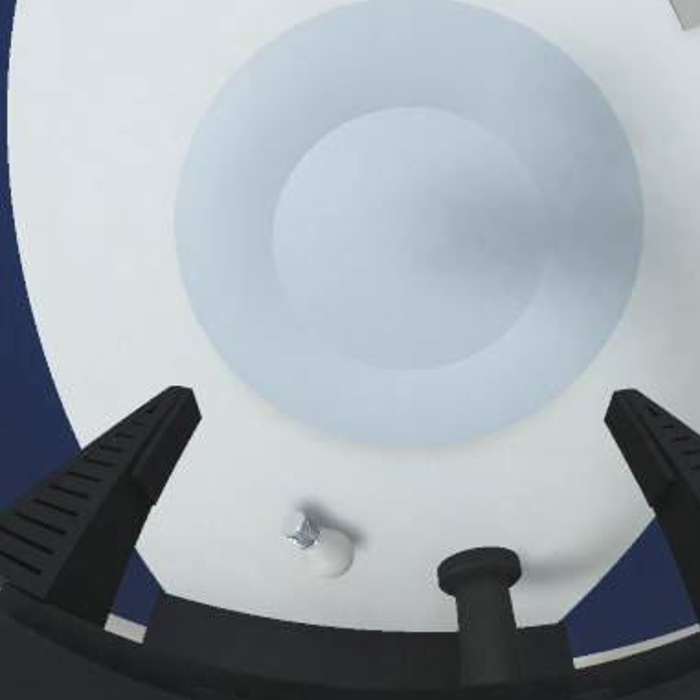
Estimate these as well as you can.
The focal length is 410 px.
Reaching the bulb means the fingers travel 75 millimetres left, 253 millimetres down and 118 millimetres forward.
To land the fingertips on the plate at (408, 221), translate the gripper 2 millimetres right, 4 millimetres up and 149 millimetres forward.
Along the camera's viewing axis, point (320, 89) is 174 millimetres out.
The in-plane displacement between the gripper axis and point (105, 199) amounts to 189 millimetres left and 31 millimetres up.
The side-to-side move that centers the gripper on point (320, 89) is 40 millimetres left.
